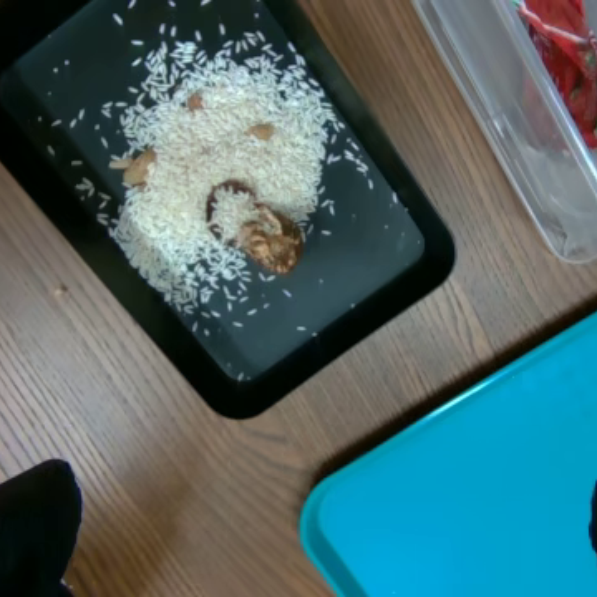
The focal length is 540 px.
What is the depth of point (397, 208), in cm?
35.8
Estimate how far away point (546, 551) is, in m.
0.426
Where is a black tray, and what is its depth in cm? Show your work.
Position in the image: (35, 63)
Opposite edges: (81, 255), (326, 52)
Span in pixels = √((326 − 81)² + (255 − 52)²) = 318 px
Real span ≈ 19.9 cm
Distance = focal length × real span ÷ span in pixels = 540 × 19.9 ÷ 318 = 33.8 cm
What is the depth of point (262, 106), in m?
0.335
